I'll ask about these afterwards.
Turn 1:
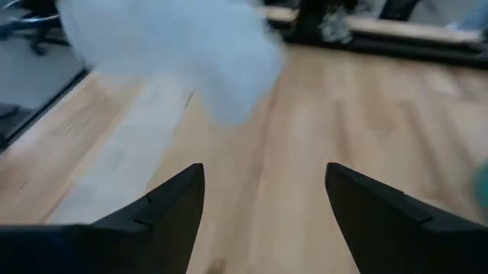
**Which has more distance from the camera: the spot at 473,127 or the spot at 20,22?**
the spot at 20,22

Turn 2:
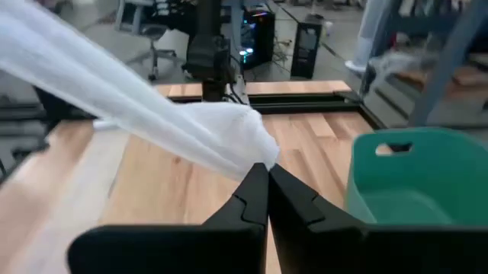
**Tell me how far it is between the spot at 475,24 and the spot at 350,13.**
426.8 cm

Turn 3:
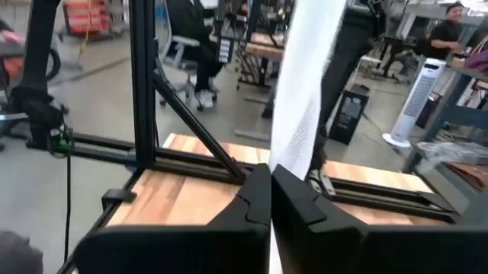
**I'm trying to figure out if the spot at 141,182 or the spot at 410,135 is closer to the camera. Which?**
the spot at 141,182

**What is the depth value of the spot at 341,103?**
233.0 cm

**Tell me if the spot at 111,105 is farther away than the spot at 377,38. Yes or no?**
yes

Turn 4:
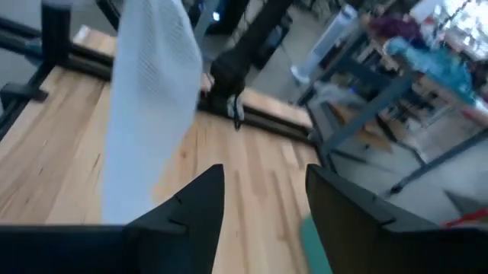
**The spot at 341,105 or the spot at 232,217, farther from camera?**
the spot at 341,105

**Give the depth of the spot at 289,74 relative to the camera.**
288.1 cm

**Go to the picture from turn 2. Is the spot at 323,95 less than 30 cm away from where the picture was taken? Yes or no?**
no

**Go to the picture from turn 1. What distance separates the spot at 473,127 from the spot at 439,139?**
7.3 cm

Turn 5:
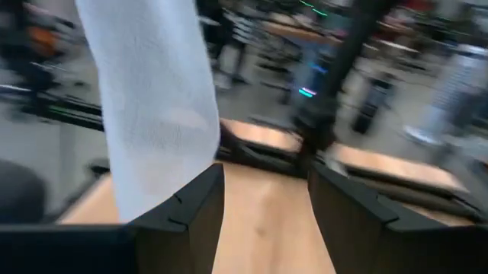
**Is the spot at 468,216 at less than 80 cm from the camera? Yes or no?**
yes

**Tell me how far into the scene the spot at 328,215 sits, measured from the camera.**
8.5 cm

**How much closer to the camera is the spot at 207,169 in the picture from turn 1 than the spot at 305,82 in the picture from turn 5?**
165.4 cm

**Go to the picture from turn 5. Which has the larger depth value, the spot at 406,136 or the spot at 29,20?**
the spot at 406,136

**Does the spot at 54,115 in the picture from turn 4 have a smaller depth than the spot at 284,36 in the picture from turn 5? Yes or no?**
yes

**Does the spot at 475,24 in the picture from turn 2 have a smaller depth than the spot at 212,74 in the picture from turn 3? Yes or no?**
yes

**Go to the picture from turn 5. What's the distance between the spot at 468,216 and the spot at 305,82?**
156.2 cm

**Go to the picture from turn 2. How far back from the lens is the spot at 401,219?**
36.7 cm

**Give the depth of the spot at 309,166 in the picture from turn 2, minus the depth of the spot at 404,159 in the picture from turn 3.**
-184.7 cm

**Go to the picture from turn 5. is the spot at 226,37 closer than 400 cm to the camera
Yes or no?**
yes

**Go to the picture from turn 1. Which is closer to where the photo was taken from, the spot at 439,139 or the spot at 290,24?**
the spot at 439,139

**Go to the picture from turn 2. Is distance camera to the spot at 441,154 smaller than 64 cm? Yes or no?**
yes

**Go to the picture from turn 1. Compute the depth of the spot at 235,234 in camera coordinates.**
24.0 cm

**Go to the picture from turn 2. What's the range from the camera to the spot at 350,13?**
474.0 cm

